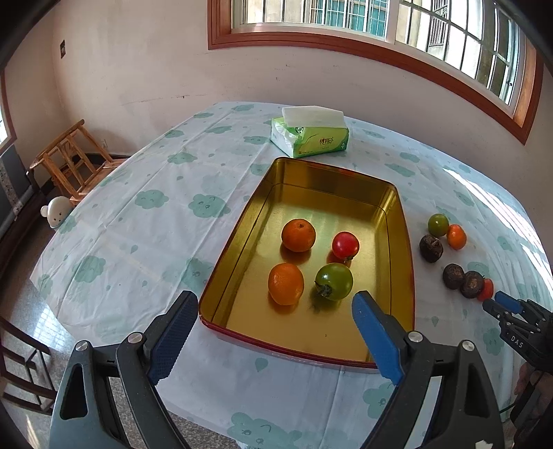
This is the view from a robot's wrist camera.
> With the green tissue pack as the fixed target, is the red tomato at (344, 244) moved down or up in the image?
Up
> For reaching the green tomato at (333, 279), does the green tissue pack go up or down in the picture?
Down
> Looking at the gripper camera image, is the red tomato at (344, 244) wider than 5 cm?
No
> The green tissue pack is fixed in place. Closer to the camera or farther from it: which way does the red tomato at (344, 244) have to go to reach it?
Farther
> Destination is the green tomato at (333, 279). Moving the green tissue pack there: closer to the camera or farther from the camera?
Closer
